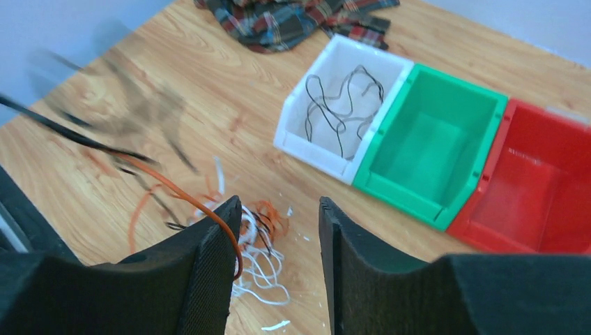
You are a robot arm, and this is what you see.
(1) Is the width of the white bin at (346,54) shorter than 230 mm?
Solution: Yes.
(2) Relative to the white bin at (346,54), how far left/right, up/down and forward/back is the plaid cloth at (270,24), using the camera's directions? Give it in millimeters. Use signs: + is right and down and forward.
Solution: [-118, -89, +97]
